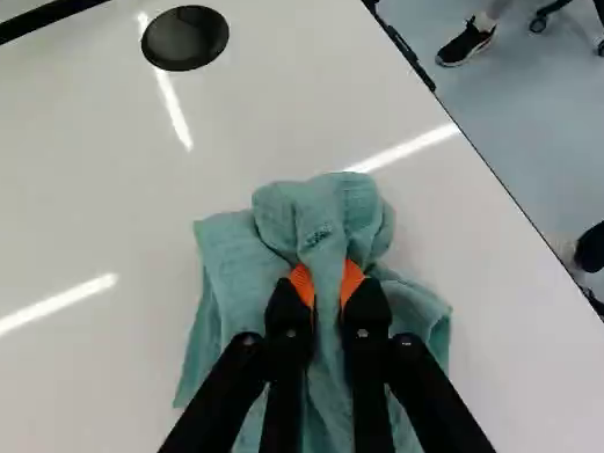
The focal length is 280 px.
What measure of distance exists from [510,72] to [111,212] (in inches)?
64.89

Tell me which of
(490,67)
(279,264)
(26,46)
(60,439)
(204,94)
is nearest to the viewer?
(279,264)

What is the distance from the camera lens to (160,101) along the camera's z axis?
273mm

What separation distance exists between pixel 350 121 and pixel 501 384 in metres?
0.24

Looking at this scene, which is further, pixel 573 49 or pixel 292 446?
pixel 573 49

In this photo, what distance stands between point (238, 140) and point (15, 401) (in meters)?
0.25

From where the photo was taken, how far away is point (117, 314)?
0.22 meters

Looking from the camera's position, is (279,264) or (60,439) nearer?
(279,264)

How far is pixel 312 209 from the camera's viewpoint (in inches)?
5.92

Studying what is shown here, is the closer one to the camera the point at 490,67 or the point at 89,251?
the point at 89,251

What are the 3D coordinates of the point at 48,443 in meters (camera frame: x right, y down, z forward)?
(-0.171, 0.146, 0.195)

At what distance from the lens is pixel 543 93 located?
1166mm

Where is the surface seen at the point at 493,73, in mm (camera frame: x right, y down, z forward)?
(890, -713, 1210)

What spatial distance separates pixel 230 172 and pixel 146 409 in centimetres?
18.4

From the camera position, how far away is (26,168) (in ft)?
0.85

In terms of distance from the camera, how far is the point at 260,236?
0.545 feet

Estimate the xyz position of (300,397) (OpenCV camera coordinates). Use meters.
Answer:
(0.000, 0.064, 0.104)

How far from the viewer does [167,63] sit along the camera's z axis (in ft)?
0.93

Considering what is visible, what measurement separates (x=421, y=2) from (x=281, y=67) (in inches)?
62.19

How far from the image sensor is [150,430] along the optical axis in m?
0.19

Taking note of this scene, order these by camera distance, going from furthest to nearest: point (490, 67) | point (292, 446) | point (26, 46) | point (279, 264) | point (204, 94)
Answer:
point (490, 67) > point (26, 46) > point (204, 94) > point (279, 264) > point (292, 446)

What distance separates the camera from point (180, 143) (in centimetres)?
25.8

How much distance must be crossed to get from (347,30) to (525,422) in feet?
1.23
